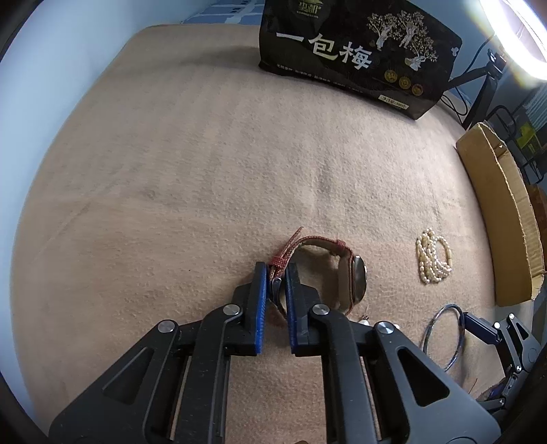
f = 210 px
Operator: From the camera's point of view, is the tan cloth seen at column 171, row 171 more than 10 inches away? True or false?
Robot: false
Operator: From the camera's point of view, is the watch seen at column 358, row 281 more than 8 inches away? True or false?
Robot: false
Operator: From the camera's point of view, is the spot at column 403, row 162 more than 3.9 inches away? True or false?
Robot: true
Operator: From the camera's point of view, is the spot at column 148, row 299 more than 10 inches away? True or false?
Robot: false
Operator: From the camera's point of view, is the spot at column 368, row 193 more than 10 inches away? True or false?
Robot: false
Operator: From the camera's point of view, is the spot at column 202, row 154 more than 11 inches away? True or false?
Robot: false
